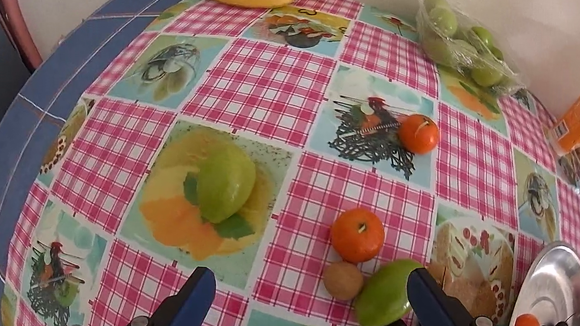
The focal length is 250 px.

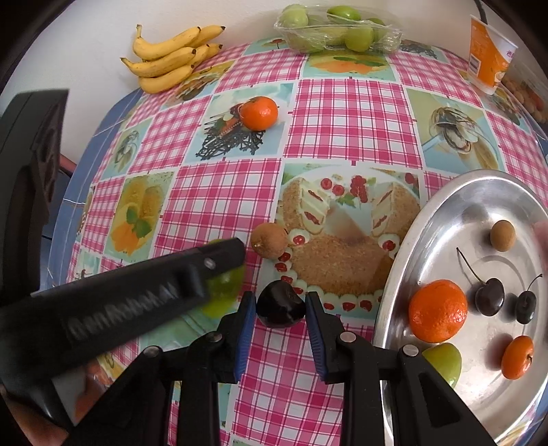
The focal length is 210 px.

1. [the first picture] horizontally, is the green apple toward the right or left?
right
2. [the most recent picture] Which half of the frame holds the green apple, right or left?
right
